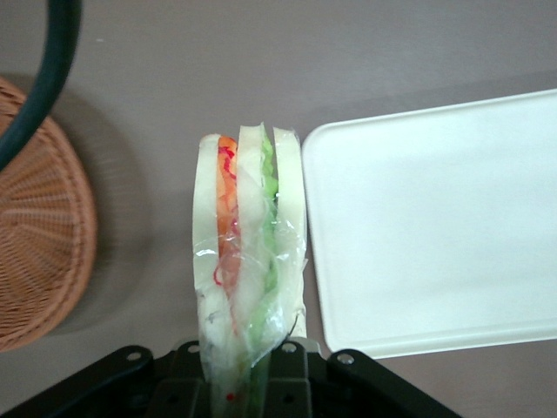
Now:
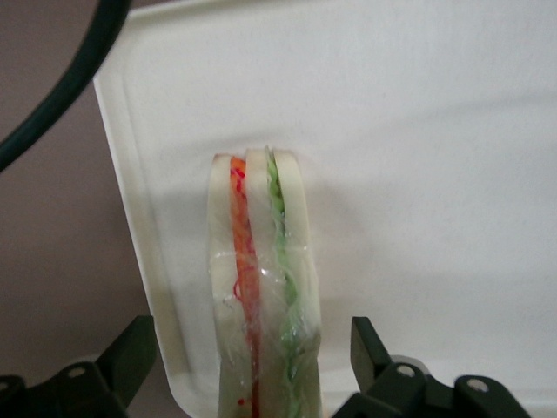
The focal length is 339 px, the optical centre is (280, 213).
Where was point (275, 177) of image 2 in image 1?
moved
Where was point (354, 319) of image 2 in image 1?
on the gripper
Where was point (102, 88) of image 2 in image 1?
[305, 160]
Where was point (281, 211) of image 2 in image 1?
moved
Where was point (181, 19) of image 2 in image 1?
[351, 124]
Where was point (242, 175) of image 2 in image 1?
moved
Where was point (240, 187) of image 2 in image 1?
moved
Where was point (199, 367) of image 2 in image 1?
[343, 323]
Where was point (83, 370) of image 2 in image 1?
on the gripper
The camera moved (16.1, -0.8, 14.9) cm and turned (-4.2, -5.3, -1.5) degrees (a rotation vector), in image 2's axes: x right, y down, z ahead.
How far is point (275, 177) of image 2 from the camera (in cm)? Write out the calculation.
Same point in image 1: it moved, so can't triangulate
Estimated depth ~ 16.6 cm
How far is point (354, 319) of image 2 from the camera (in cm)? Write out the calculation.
Same point in image 1: it moves with the camera, so can't triangulate
Estimated depth ~ 14.1 cm
